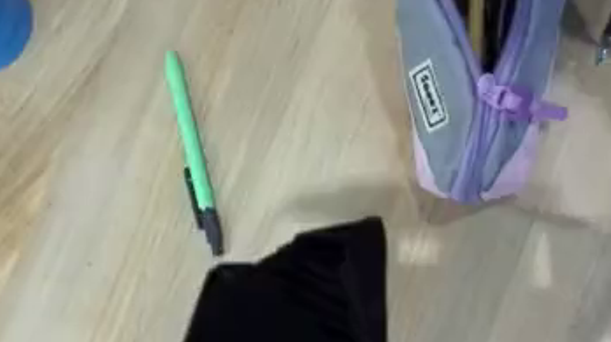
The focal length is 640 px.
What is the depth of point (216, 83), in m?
0.445
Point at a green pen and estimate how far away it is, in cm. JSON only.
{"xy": [199, 185], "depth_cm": 43.0}
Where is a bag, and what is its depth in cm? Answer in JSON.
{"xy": [480, 111], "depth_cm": 34.2}
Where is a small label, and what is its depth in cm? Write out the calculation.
Location: (429, 95)
Edges: (420, 66), (438, 126)
Span in pixels = √((438 - 420)² + (126 - 66)²) = 63 px
Actual span ≈ 3.8 cm
Distance from the camera = focal length × actual span / span in pixels = 640 × 3.8 / 63 = 38.6 cm
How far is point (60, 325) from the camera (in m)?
0.436
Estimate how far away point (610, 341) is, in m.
0.412
